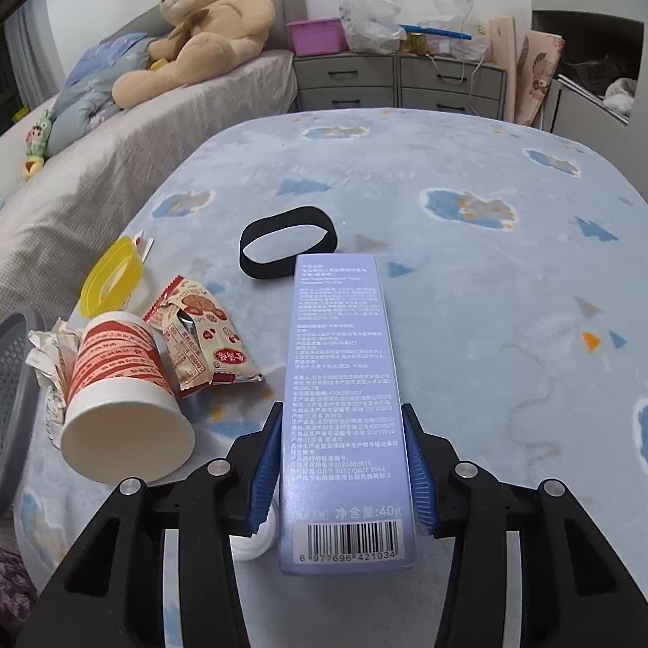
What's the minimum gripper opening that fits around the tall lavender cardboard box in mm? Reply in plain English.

The estimated width of the tall lavender cardboard box is 44 mm.

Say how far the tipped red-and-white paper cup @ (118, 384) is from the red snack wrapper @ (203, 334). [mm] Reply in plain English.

As the crow flies, the tipped red-and-white paper cup to the red snack wrapper is 53 mm.

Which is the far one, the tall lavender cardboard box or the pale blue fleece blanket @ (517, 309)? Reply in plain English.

Between the tall lavender cardboard box and the pale blue fleece blanket, the one lying at greater depth is the pale blue fleece blanket.

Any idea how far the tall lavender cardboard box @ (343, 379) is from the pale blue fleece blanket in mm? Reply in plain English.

From the tall lavender cardboard box to the pale blue fleece blanket it is 130 mm.

